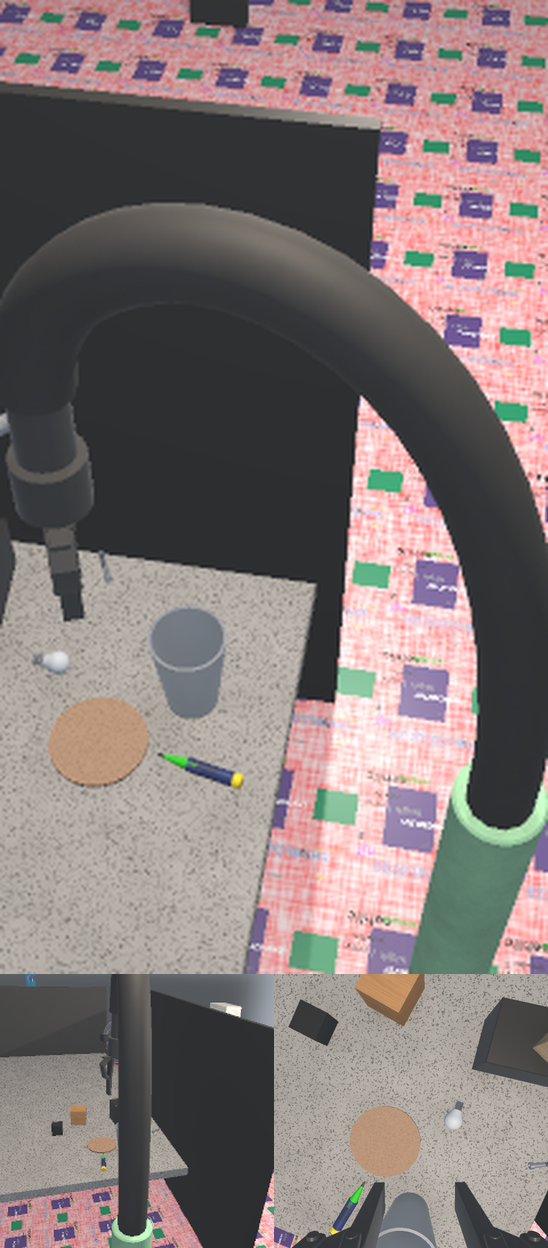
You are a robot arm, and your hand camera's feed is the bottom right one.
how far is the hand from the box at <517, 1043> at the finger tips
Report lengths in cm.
17.4 centimeters
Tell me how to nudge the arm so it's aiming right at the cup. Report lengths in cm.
left: 0.9 centimeters, down: 6.5 centimeters
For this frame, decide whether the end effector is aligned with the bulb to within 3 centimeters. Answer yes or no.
no
